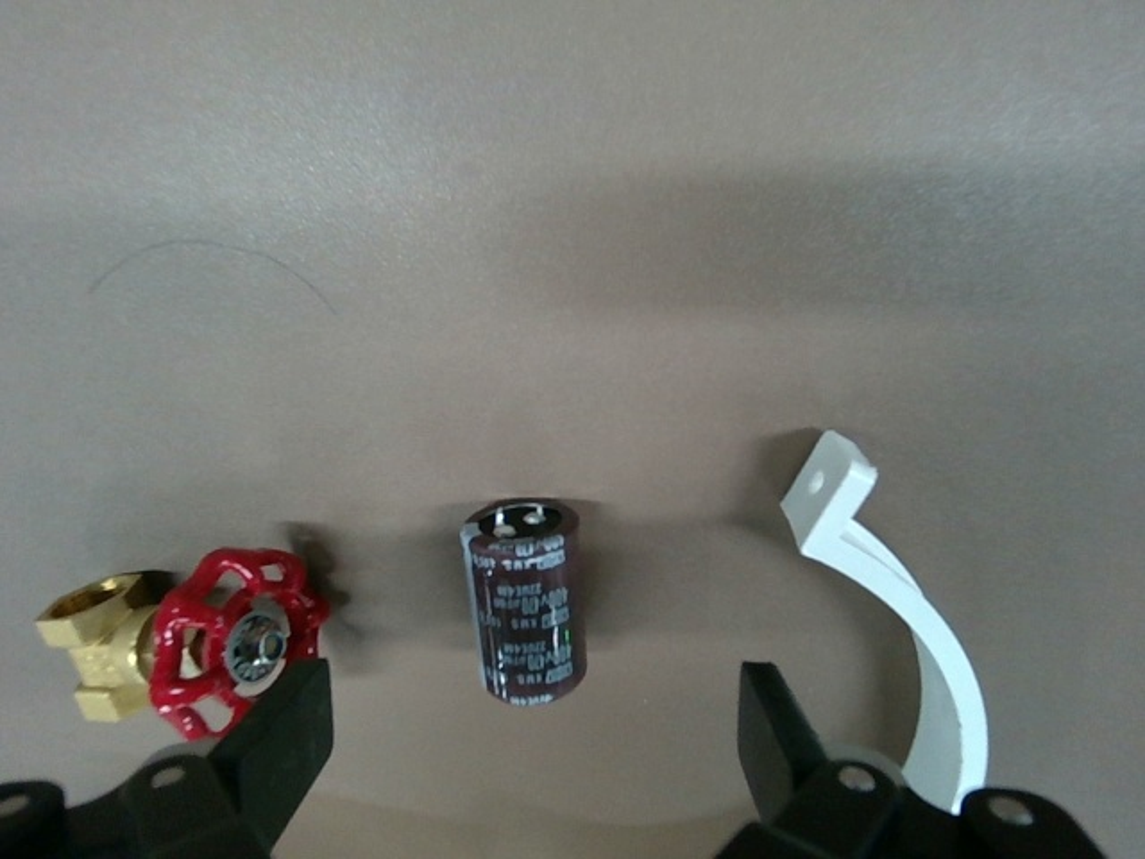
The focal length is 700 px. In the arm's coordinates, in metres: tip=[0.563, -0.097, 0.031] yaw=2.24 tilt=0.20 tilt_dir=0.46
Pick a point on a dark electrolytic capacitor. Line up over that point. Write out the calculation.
Dark electrolytic capacitor: pixel (525, 600)
Spot straight below the gripper: (538, 672)
Offset right in the image ≈ -0.002 m
Offset up in the image ≈ 0.020 m
Image right, in the arm's axes = (cos(yaw), sin(yaw)) = (cos(2.24), sin(2.24)) = (-0.620, 0.784)
Image up, in the arm's axes = (-sin(yaw), cos(yaw)) = (-0.784, -0.620)
Move = offset right * image right + offset up * image up = -0.002 * (-0.620, 0.784) + 0.020 * (-0.784, -0.620) = (-0.014, -0.014) m
Target = tip + move = (0.563, -0.097) + (-0.014, -0.014) = (0.549, -0.111) m
Distance to move = sqrt((-0.014)^2 + (-0.014)^2) = 0.01980 m
Lined up already (within 0.02 m)? 0.01980 < 0.02, so yes
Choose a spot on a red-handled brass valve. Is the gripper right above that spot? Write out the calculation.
Red-handled brass valve: pixel (208, 639)
Spot straight below the gripper: (538, 672)
Offset right in the image ≈ -0.077 m
Offset up in the image ≈ 0.016 m
Image right, in the arm's axes = (cos(yaw), sin(yaw)) = (cos(2.24), sin(2.24)) = (-0.620, 0.784)
Image up, in the arm's axes = (-sin(yaw), cos(yaw)) = (-0.784, -0.620)
Move = offset right * image right + offset up * image up = -0.077 * (-0.620, 0.784) + 0.016 * (-0.784, -0.620) = (0.035, -0.070) m
Target = tip + move = (0.563, -0.097) + (0.035, -0.070) = (0.598, -0.167) m
Distance to move = sqrt(0.035^2 + (-0.070)^2) = 0.078 m
Lined up (within 0.02 m)? 0.078 >= 0.02, so no
